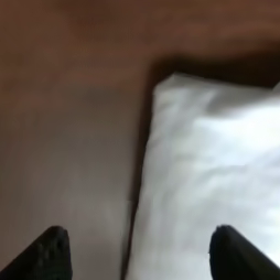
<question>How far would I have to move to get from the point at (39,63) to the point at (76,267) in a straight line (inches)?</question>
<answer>5.7 in</answer>
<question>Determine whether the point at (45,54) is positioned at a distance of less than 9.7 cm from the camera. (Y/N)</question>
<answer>N</answer>
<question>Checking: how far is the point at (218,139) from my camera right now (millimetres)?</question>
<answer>203 mm</answer>
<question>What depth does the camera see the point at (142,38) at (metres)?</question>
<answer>0.228 m</answer>
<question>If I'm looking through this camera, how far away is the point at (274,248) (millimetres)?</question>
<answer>203 mm</answer>
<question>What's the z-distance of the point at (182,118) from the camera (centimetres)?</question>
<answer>20.8 cm</answer>
